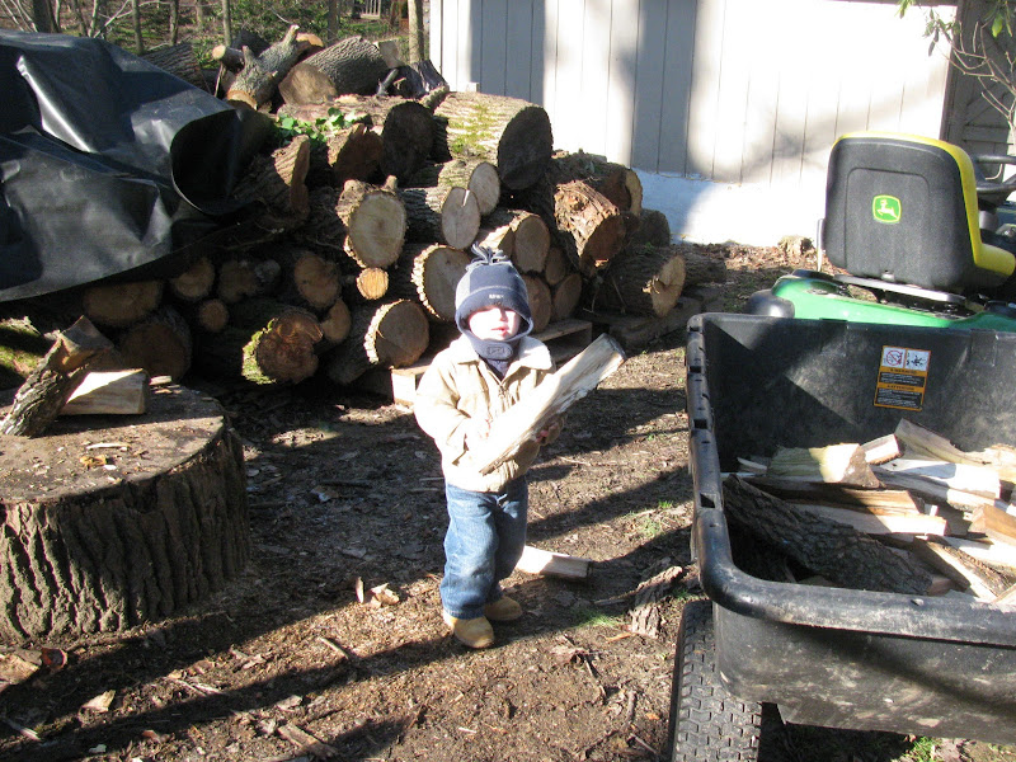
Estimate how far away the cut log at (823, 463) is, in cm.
277.1
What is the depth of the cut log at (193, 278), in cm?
452.0
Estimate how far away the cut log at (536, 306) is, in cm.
549.2
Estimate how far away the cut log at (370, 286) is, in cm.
484.8
